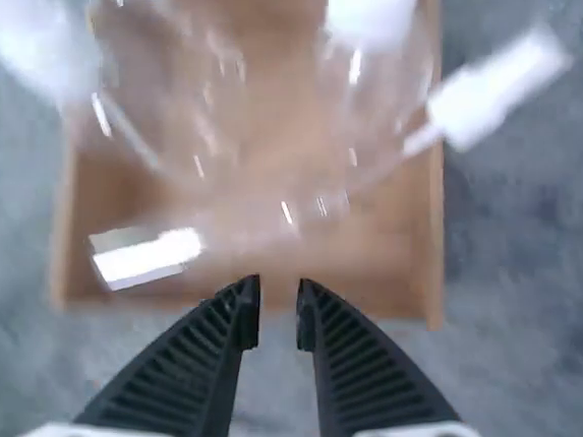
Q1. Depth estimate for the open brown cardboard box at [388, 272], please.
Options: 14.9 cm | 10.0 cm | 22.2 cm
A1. 22.2 cm

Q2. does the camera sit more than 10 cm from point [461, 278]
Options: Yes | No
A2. Yes

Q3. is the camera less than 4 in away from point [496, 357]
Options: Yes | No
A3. No

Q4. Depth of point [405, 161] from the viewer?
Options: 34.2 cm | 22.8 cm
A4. 22.8 cm

